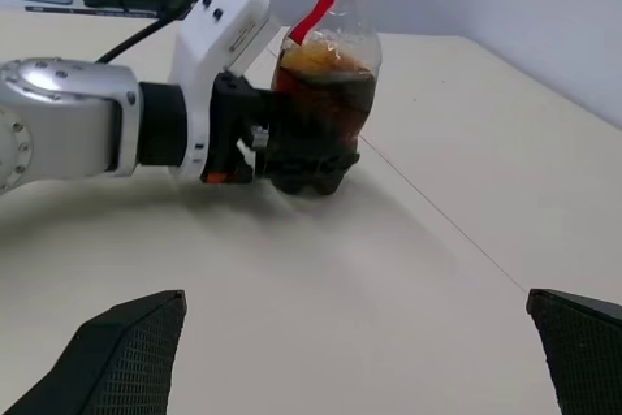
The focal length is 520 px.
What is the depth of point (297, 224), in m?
0.342
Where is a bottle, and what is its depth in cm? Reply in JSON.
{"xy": [331, 52], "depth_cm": 31.1}
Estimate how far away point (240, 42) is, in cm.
27.6
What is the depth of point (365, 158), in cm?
43.5
